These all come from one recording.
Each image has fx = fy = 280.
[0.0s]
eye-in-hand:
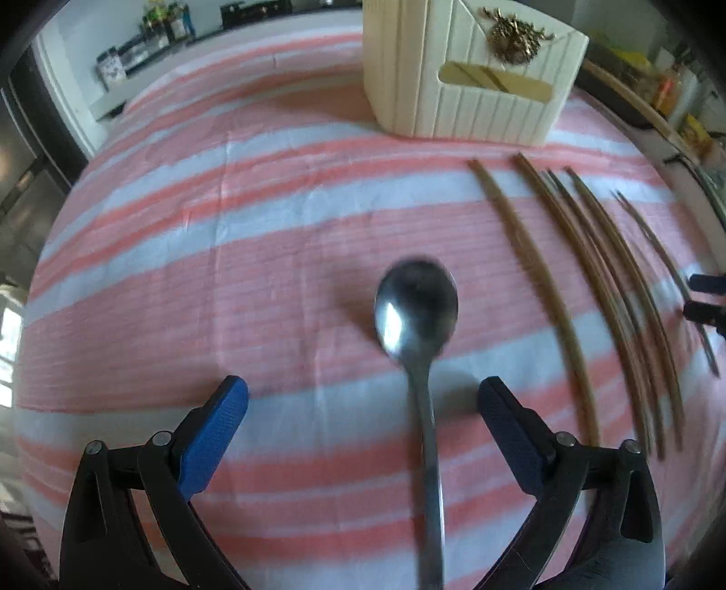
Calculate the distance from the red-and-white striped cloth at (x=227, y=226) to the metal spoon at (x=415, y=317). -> 118 mm.
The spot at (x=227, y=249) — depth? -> 140 mm.
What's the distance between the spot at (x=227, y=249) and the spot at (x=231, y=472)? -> 113 mm.
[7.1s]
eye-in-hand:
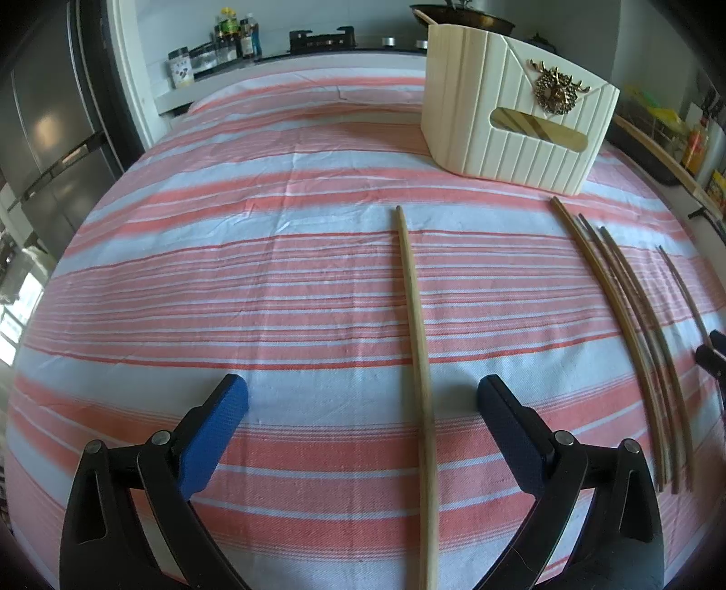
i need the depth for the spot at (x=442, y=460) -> 93 mm.
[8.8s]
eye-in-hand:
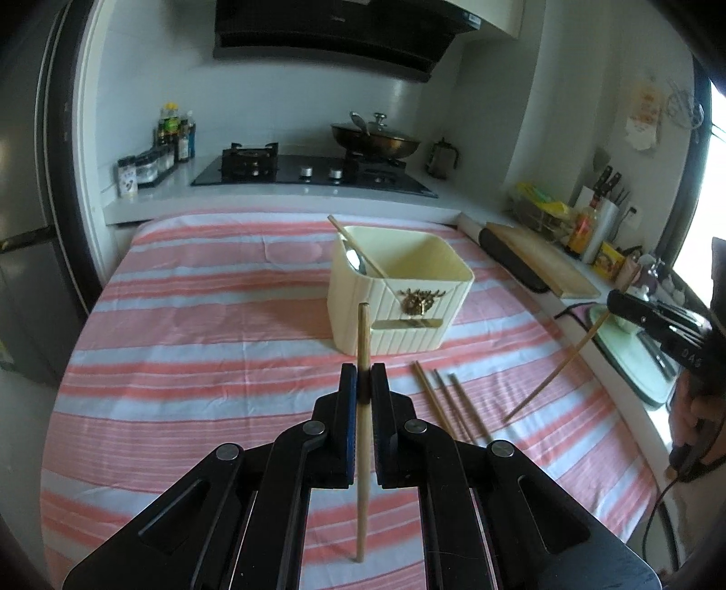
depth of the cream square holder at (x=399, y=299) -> 309 mm.
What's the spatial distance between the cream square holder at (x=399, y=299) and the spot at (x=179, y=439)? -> 287 mm.
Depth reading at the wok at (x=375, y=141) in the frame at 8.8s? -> 768 mm.
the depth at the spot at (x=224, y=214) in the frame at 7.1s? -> 177 mm.
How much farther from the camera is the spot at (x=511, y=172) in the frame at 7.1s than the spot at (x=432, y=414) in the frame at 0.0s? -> 86 mm.
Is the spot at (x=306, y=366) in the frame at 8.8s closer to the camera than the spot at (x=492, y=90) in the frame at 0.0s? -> No.
